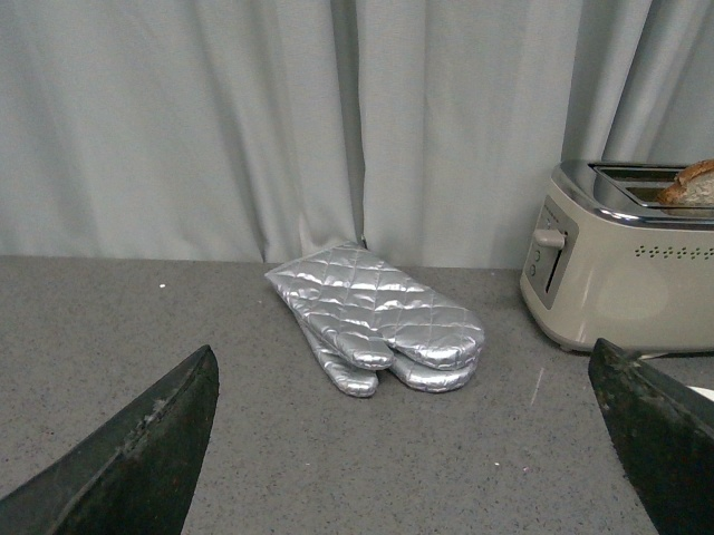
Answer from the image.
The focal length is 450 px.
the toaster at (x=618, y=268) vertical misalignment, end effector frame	down 14.9 centimeters
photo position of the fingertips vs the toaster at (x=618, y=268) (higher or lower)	lower
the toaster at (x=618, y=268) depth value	44.3 centimeters
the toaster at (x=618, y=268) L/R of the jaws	right
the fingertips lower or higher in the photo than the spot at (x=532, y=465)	higher
